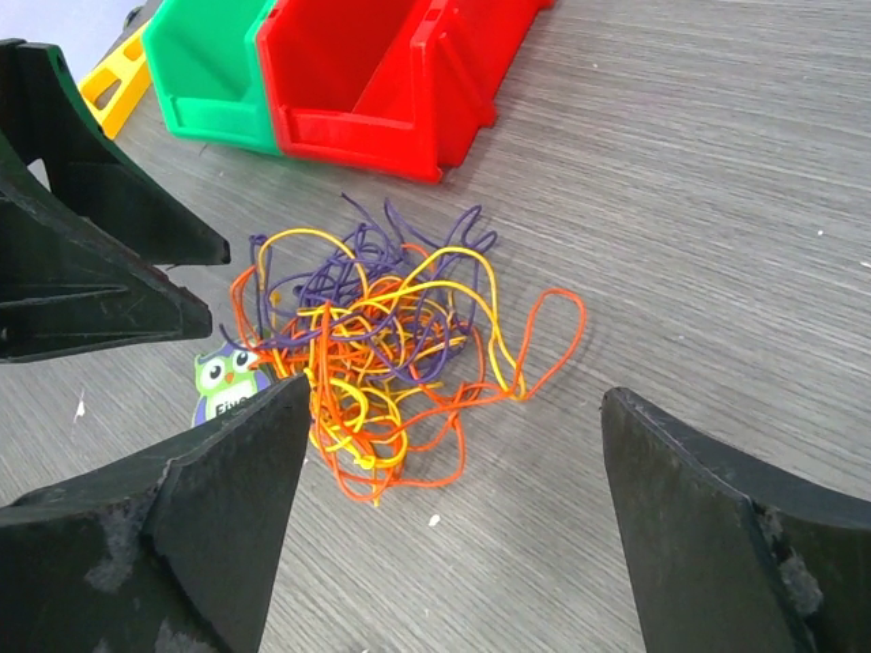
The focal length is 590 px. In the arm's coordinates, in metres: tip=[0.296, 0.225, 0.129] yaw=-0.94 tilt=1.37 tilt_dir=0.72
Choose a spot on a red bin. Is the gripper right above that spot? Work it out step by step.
Red bin: at (383, 71)
Going straight down, the gripper lands at: (568, 486)
Offset right in the picture ≈ -0.101 m
Offset up in the picture ≈ 0.278 m
Picture right, in the arm's axes = (cos(yaw), sin(yaw)) = (cos(-0.94), sin(-0.94)) = (0.590, -0.808)
Picture up, in the arm's axes = (-sin(yaw), cos(yaw)) = (0.808, 0.590)
Move = offset right * picture right + offset up * picture up = -0.101 * (0.590, -0.808) + 0.278 * (0.808, 0.590) = (0.165, 0.246) m
Target = tip + move = (0.296, 0.225) + (0.165, 0.246) = (0.461, 0.471) m
Distance to move = sqrt(0.165^2 + 0.246^2) = 0.296 m
Lined up (within 0.02 m)? 0.296 >= 0.02, so no
